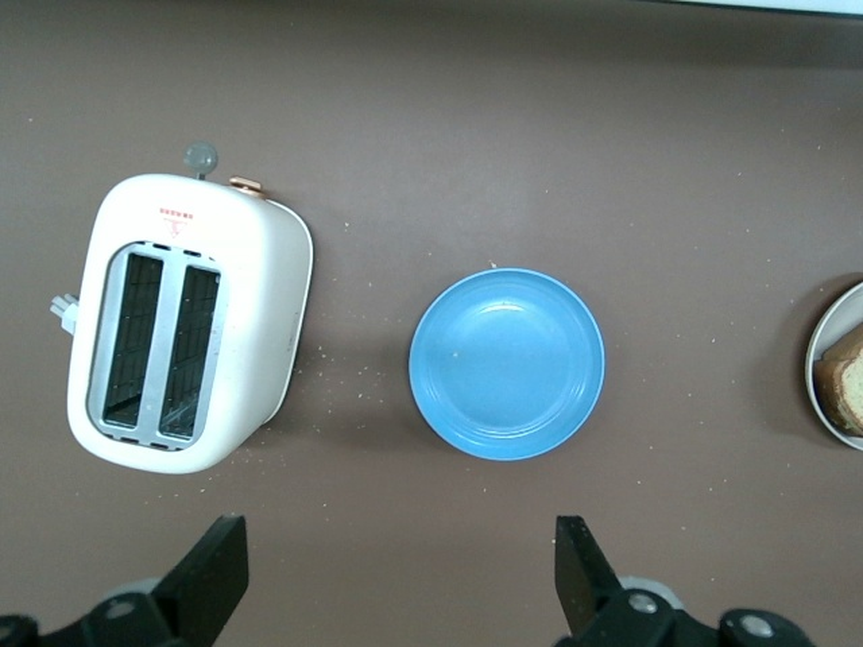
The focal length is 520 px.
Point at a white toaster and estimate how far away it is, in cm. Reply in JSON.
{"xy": [184, 322], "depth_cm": 38.7}
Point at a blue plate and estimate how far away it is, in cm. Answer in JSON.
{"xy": [507, 353], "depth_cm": 54.3}
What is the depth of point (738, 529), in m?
0.59
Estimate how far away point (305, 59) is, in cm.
50.9
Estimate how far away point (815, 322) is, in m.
0.56
